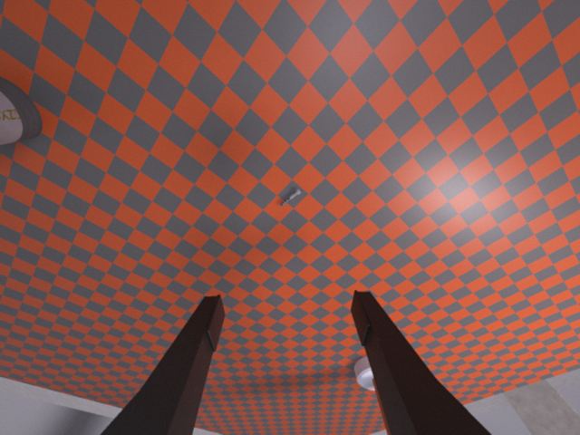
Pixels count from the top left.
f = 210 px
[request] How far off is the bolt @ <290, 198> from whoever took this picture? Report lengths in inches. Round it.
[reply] Looks like 8 in.
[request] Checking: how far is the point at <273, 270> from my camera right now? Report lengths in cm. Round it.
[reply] Estimated at 25 cm.
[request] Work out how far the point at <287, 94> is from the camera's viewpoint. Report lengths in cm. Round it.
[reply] Roughly 16 cm from the viewpoint.
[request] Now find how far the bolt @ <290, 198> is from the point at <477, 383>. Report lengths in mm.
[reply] About 530 mm.
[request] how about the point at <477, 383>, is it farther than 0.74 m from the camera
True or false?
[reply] false
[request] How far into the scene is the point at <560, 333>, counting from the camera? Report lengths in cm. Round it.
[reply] 32 cm or so.
